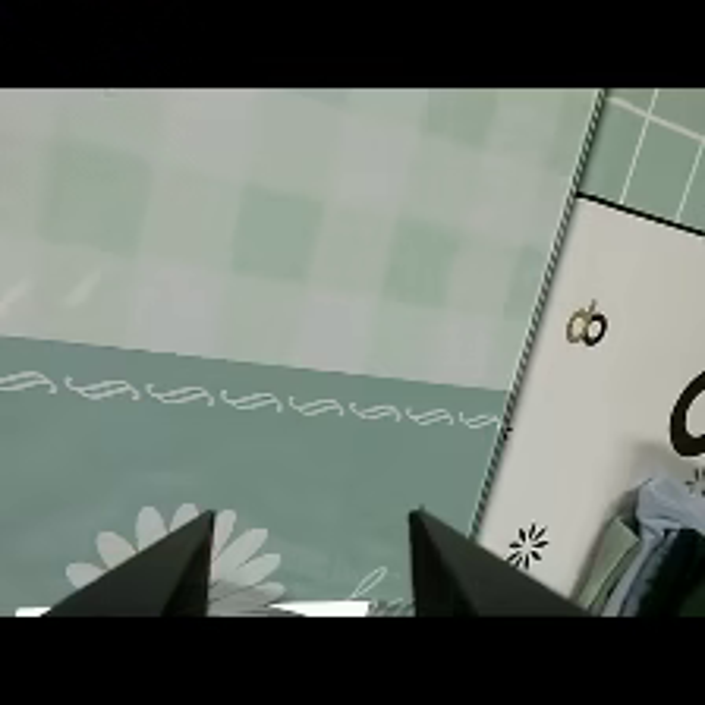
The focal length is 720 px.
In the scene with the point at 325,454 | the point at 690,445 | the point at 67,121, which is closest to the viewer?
the point at 67,121

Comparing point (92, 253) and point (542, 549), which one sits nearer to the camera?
point (92, 253)

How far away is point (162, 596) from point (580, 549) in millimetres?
452

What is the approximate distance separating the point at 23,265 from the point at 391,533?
26.0 centimetres

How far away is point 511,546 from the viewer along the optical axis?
49.1cm

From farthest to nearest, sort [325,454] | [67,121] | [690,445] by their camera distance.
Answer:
[690,445], [325,454], [67,121]

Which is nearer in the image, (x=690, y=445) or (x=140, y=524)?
(x=140, y=524)

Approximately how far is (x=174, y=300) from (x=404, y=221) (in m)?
0.13

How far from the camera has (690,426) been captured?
21.30 inches

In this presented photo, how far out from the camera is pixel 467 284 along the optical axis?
1.345 feet

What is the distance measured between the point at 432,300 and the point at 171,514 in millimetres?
183

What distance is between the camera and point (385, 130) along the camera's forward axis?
0.36 m

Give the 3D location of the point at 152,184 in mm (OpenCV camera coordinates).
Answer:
(-67, -91, 315)

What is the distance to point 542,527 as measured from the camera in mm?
499

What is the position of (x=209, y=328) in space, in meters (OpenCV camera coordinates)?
(-0.047, -0.030, 0.348)

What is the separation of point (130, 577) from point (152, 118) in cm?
22.4

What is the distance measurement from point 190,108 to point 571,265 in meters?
0.25

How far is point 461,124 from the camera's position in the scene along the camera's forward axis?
14.74 inches

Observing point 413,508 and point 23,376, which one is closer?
point 23,376

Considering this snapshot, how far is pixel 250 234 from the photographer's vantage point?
1.123 ft

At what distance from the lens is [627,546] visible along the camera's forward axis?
515 millimetres

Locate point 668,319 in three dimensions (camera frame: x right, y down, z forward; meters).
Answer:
(0.247, -0.049, 0.493)

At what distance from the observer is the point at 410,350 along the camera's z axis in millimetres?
407
